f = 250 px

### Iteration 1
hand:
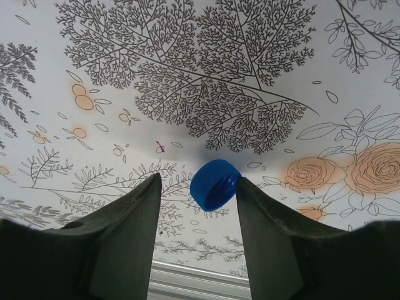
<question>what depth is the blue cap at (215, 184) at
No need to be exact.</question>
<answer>I'd estimate 146 mm.</answer>
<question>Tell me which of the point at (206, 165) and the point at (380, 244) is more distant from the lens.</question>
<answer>The point at (206, 165) is more distant.</answer>
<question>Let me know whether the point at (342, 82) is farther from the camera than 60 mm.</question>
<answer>yes</answer>
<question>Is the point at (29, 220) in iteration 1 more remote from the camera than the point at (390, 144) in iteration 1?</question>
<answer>yes</answer>

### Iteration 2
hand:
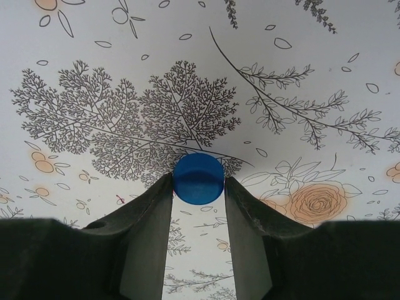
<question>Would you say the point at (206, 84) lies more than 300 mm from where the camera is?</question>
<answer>no</answer>
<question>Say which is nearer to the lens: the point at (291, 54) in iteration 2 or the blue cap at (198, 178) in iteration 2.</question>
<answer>It looks like the point at (291, 54) in iteration 2 is nearer.</answer>

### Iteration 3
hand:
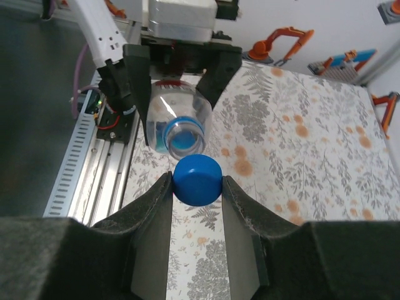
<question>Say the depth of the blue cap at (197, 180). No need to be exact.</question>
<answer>It's roughly 135 mm from the lens.</answer>

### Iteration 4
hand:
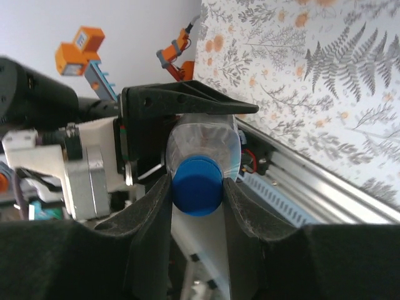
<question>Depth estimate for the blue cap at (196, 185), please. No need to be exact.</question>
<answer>Maybe 134 mm.</answer>
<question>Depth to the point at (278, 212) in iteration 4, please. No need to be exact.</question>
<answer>Approximately 500 mm.</answer>
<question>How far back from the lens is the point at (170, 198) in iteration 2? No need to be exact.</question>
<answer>132 mm from the camera.</answer>
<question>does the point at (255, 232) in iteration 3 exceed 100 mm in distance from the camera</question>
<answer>no</answer>
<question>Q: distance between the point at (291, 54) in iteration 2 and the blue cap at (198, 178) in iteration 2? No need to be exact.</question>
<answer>My estimate is 77 mm.</answer>
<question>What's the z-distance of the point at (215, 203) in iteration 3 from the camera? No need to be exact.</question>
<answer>Around 527 mm.</answer>
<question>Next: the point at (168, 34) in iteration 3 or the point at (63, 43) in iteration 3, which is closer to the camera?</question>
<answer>The point at (168, 34) in iteration 3 is nearer the lens.</answer>
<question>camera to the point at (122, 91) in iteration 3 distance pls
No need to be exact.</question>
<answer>Around 473 mm.</answer>
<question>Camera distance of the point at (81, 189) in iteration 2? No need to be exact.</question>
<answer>Maybe 164 mm.</answer>
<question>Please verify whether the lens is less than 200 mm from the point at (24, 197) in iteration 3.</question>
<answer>no</answer>
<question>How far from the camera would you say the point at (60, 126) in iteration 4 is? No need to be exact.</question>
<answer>Maybe 223 mm.</answer>
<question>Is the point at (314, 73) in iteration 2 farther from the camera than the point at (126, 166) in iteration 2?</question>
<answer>no</answer>
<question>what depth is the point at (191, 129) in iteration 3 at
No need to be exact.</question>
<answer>182 mm or so.</answer>
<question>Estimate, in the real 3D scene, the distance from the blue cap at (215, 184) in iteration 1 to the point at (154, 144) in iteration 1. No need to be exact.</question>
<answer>I'd say 45 mm.</answer>
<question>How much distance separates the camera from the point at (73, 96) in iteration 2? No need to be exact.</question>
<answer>It's 128 mm away.</answer>
